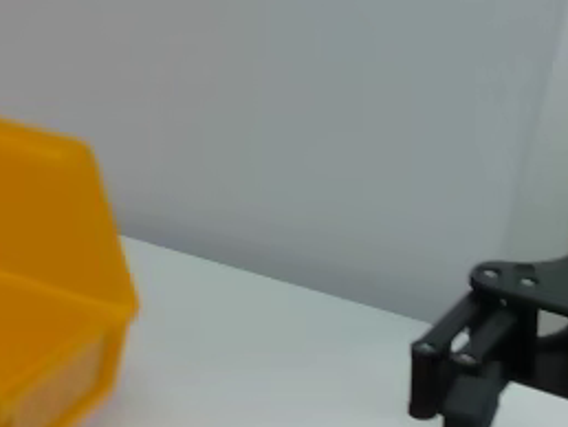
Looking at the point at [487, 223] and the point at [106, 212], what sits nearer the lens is the point at [106, 212].
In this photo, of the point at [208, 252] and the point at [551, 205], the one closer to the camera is the point at [208, 252].
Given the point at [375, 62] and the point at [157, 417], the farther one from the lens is the point at [375, 62].
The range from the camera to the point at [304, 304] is 829 mm.
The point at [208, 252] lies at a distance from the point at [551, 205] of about 2230 mm.
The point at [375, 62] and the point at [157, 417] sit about 350 mm from each other.
